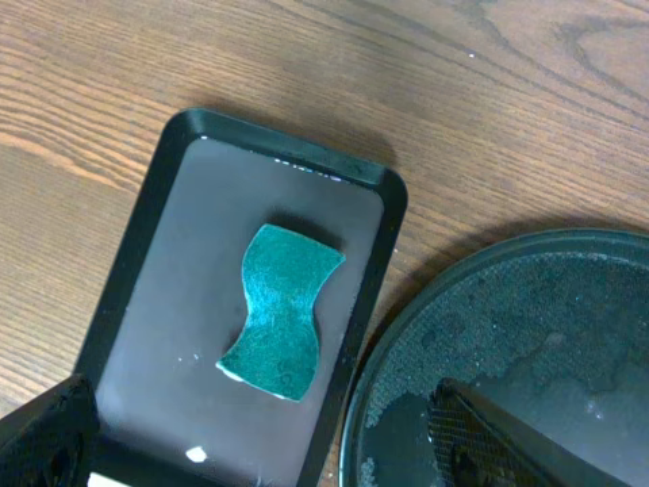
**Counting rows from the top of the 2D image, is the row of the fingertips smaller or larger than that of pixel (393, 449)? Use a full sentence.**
The row number is smaller for the fingertips.

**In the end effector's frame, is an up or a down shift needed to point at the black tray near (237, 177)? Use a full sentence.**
To aim directly at the black tray near (237, 177), the end effector must shift, in its own frame, down.

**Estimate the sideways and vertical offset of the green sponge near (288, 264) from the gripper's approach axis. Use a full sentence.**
The in-plane displacement from the gripper axis to the green sponge near (288, 264) amounts to 2 centimeters right and 8 centimeters down.

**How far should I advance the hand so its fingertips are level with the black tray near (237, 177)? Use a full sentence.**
Along where the gripper points, the separation between its tips and the black tray near (237, 177) is 28 centimeters.

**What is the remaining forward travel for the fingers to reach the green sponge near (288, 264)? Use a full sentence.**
Counting only the direction the gripper points, the green sponge is ahead of the jaw tips by 21 centimeters.

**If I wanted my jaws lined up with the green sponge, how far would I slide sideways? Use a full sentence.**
The arm's lateral step to align the jaws with the green sponge is 2 centimeters right.

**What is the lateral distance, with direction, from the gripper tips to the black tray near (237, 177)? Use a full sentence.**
With respect to the gripper tips, the lateral displacement of the black tray near (237, 177) is 2 centimeters left.

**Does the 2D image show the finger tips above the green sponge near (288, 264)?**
No.

